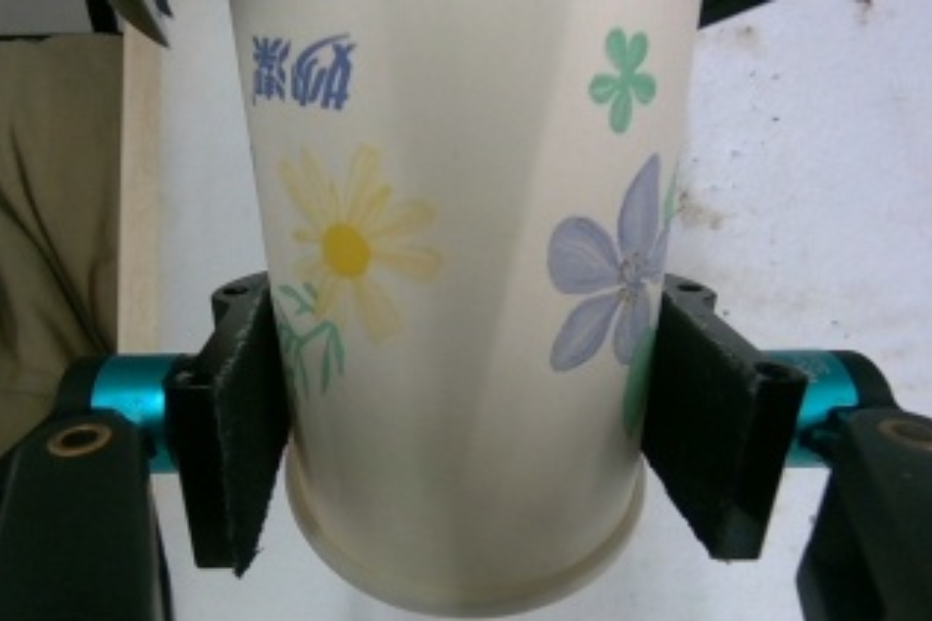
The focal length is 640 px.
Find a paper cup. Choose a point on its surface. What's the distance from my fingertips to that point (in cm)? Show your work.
Where the fingertips would meet: at (455, 389), depth ≈ 11.2 cm
Paper cup: at (460, 295), depth ≈ 7.6 cm
Ahead = object depth − fingertip depth = 7.6 − 11.2 = -3.6 cm
Right of the fingertips ≈ -0.2 cm
Down from the fingertips ≈ -1.3 cm
Distance = √(ahead² + right² + down²) = √((-3.6)² + (-0.2)² + (-1.3)²) = 3.8 cm
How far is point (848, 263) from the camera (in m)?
0.215
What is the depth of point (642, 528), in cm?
19.2
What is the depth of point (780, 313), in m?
0.210
